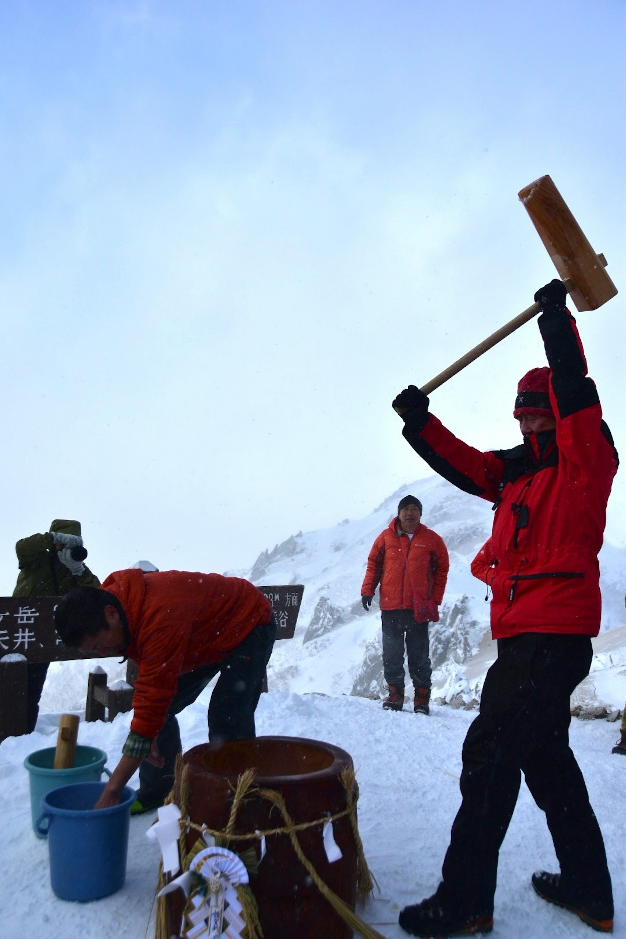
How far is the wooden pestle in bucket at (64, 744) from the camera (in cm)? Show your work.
Edge pixels: (70, 713), (63, 768)
Actual span ≈ 25.9 cm
Apparent span = √((70 − 63)² + (768 − 713)²) = 55 px
Focal length ≈ 610 px
Depth = focal length × actual span ÷ apparent span = 610 × 25.9 ÷ 55 = 287.3 cm
